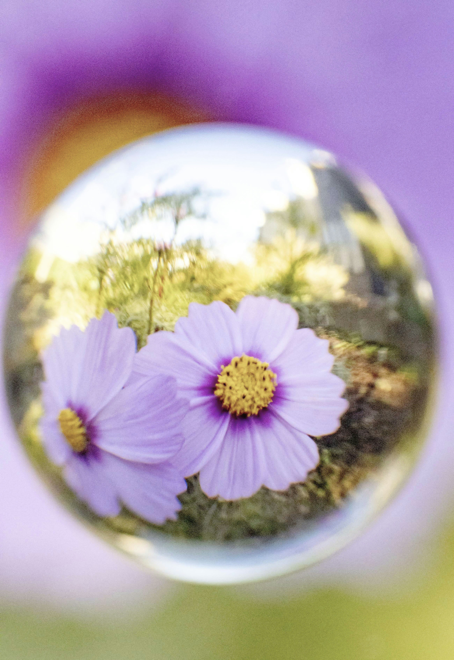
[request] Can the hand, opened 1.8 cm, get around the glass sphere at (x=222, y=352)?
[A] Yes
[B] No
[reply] [B] No
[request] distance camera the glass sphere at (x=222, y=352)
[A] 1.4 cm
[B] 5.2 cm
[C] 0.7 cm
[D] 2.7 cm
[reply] [B] 5.2 cm
